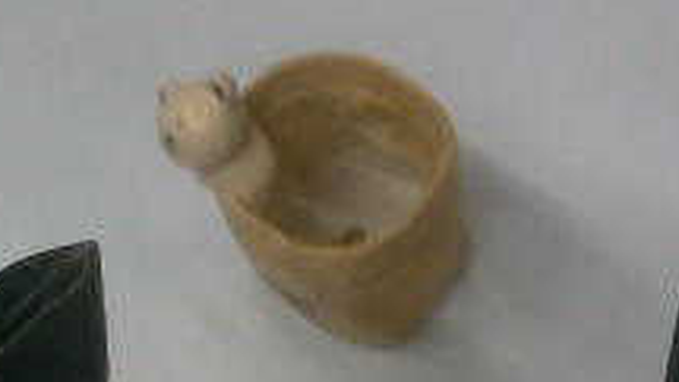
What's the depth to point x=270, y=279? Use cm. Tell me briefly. From where the picture was taken, point x=270, y=279 is about 22.6 centimetres away.
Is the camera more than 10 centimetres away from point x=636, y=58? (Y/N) Y
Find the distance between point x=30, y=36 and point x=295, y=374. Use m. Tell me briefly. The estimated distance from point x=295, y=374 to point x=30, y=36 is 0.265 metres.
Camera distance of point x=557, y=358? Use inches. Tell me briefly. The z-distance from the camera to point x=557, y=358 is 9.1 inches.
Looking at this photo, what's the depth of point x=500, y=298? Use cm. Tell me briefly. The distance between the lens and point x=500, y=298 is 24.7 centimetres.
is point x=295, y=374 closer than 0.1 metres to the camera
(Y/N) N
